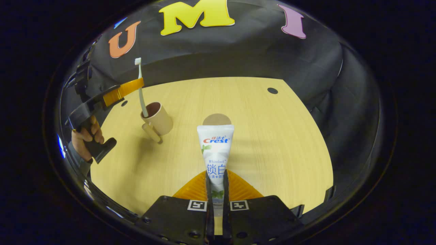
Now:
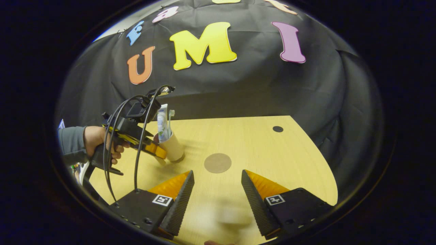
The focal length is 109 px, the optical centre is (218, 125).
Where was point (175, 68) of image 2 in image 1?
[162, 33]
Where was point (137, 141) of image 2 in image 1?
moved
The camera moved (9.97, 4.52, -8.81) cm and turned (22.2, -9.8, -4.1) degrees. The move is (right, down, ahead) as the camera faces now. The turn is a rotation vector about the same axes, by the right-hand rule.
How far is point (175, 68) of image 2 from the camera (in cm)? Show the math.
Same point in image 1: (162, 33)
Lens distortion: too large to triangulate
Estimated depth ~ 53.3 cm
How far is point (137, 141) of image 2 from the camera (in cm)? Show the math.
Same point in image 1: it moved, so can't triangulate
Estimated depth ~ 19.7 cm
